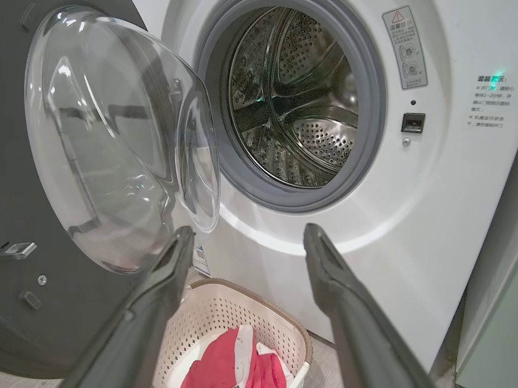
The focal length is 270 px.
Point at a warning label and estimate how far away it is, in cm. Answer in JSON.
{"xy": [398, 18], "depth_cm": 27.4}
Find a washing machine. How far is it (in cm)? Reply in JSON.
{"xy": [316, 106], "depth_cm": 73.1}
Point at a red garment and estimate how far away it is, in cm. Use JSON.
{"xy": [213, 373], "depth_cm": 48.1}
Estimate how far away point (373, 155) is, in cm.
35.9
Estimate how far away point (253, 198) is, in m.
0.54
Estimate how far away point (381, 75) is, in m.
0.31
